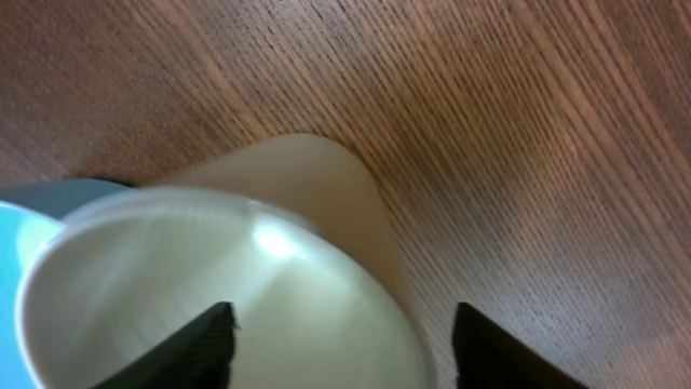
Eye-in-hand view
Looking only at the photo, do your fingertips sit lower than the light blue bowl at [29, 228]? yes
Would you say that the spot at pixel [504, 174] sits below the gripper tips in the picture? no
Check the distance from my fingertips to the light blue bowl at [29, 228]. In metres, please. 0.148 metres
